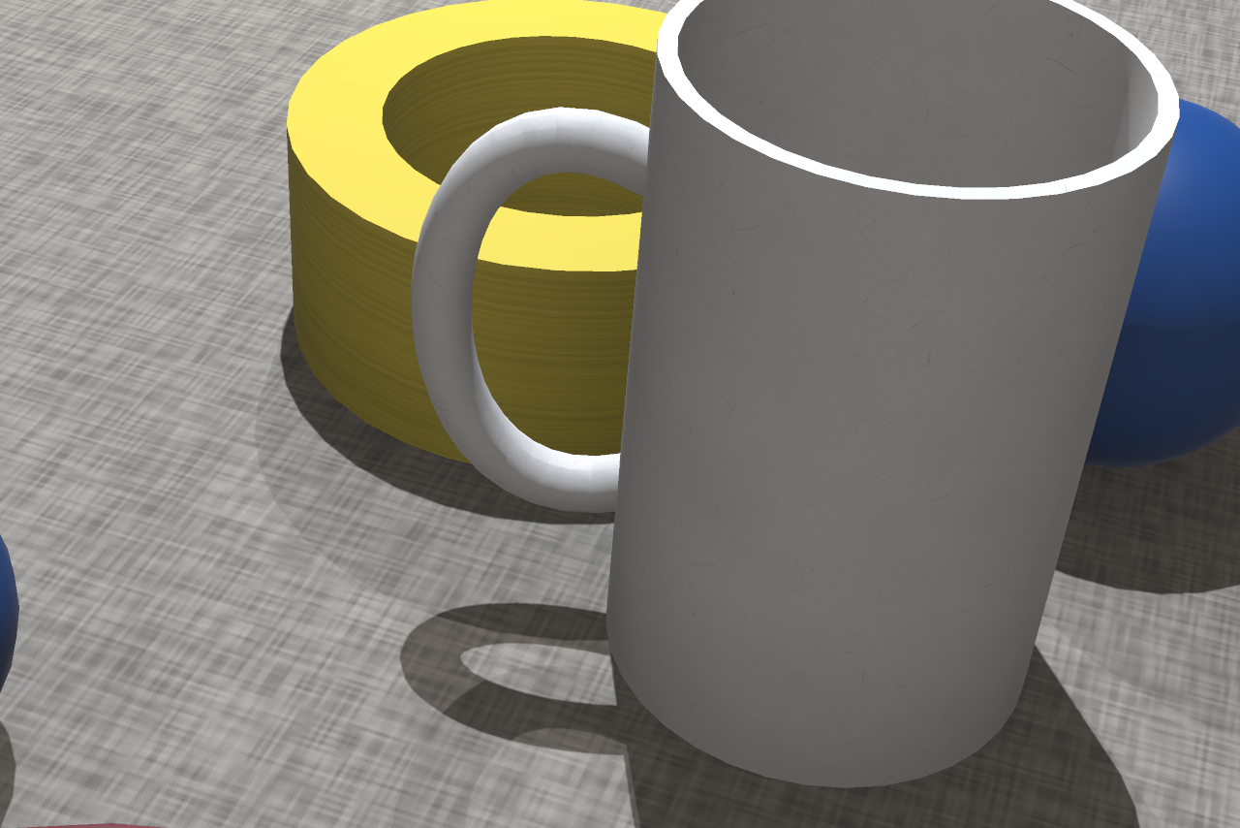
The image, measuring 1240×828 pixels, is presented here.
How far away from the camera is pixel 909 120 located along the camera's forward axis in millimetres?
328

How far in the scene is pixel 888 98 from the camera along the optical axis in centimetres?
32.6

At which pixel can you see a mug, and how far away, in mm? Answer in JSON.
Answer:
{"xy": [835, 358], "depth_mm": 271}

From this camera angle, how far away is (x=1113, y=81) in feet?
0.978

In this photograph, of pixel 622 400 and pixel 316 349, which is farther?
pixel 316 349

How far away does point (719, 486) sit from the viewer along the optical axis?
29.4 centimetres

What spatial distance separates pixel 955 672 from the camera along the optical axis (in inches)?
12.24

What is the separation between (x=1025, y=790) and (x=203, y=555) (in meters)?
0.152

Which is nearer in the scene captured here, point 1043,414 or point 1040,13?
point 1043,414

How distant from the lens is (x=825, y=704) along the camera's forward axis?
31.0 centimetres

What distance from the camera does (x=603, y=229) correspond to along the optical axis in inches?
14.37

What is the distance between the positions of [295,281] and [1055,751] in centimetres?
18.0

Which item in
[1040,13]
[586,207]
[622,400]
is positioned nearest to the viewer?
[1040,13]

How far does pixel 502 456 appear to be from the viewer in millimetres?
332

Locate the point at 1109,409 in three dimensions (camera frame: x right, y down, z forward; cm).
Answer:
(9.1, -0.1, 35.8)

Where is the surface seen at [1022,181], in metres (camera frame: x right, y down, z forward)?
(0.067, -0.039, 0.323)

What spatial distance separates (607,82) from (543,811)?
0.604 ft

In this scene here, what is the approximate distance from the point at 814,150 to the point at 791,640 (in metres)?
0.085
